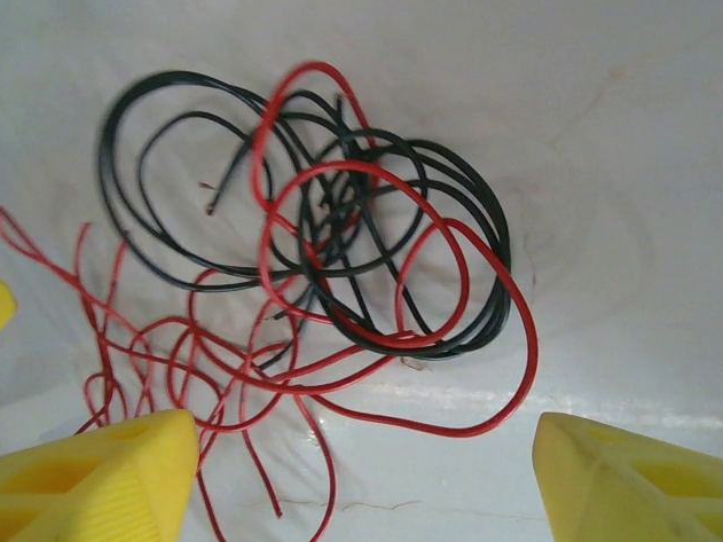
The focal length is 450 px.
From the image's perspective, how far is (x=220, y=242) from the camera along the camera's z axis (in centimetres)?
24.9

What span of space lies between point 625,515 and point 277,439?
0.711 ft

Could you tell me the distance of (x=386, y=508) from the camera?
0.739 feet

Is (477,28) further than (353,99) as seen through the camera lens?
No

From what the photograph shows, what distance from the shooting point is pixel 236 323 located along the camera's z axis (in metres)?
0.254

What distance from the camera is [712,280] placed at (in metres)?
0.147

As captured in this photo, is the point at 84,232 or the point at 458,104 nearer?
the point at 458,104

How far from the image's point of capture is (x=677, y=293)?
15.2cm

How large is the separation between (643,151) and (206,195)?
0.205 metres

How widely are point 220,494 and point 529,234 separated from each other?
250 mm

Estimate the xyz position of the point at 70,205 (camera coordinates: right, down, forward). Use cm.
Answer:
(-20.4, -4.6, 31.2)

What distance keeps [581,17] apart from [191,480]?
0.180 m

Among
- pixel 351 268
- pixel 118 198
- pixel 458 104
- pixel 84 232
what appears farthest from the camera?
pixel 84 232

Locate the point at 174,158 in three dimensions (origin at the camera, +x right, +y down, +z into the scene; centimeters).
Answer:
(-10.6, -6.4, 25.5)

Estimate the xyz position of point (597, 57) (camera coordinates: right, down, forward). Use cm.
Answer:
(8.0, -7.2, 15.1)

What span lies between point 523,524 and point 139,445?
178mm

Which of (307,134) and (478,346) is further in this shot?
(307,134)

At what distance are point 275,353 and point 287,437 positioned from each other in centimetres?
4.9

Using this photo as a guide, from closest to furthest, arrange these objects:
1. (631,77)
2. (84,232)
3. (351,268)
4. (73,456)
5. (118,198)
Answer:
(73,456), (631,77), (351,268), (118,198), (84,232)

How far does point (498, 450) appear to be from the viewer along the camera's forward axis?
0.629ft

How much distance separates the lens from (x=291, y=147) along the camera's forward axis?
0.700 ft

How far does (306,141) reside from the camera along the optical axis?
212 mm

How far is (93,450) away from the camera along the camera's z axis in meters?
0.073
